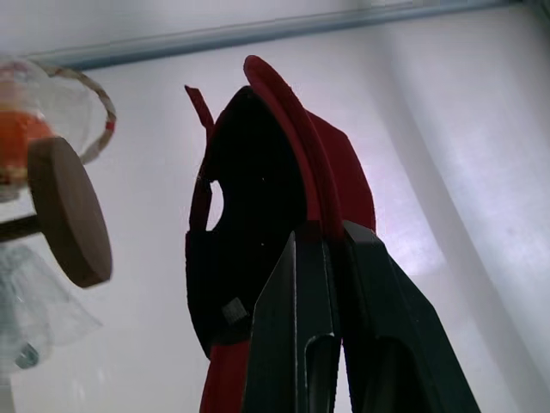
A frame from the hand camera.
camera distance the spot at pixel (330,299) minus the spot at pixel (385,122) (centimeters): -69.1
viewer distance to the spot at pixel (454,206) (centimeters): 72.7
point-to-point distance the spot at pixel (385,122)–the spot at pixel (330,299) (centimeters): 76.2
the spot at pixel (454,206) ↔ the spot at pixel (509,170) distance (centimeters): 18.3
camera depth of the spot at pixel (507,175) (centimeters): 77.1
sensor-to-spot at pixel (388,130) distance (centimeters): 75.2
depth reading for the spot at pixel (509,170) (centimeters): 77.5
